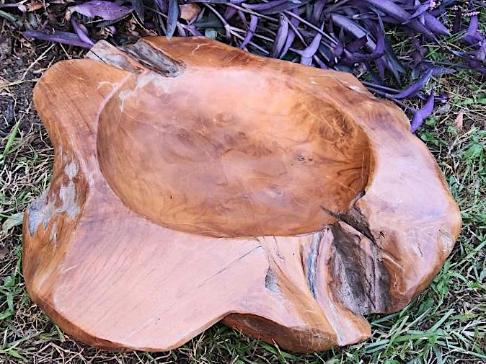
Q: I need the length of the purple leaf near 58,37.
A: 0.3 ft.
